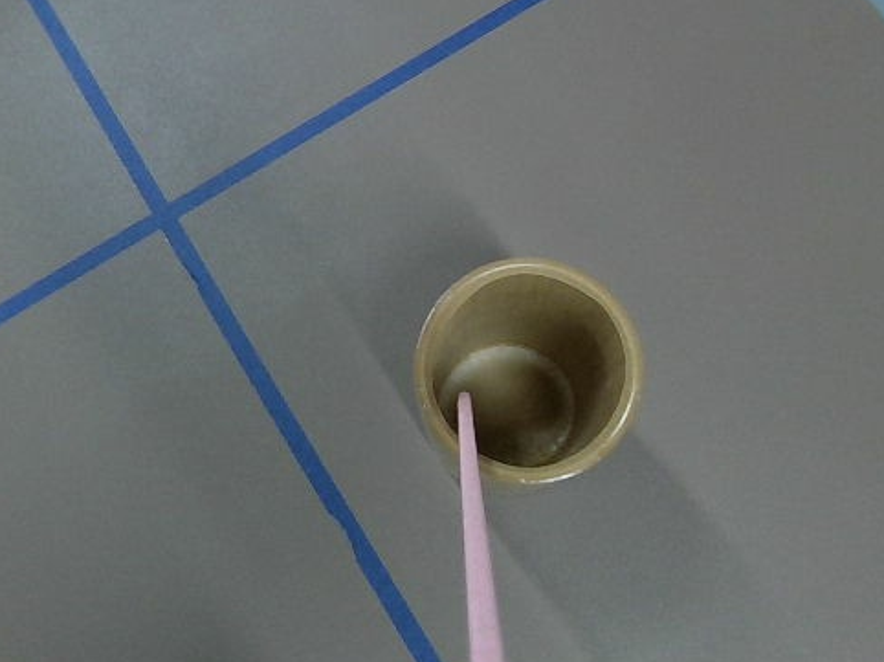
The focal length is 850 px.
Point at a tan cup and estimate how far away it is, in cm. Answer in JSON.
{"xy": [525, 334], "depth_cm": 39.4}
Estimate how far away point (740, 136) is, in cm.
46.3
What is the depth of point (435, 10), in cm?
48.9
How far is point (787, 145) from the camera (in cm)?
46.1
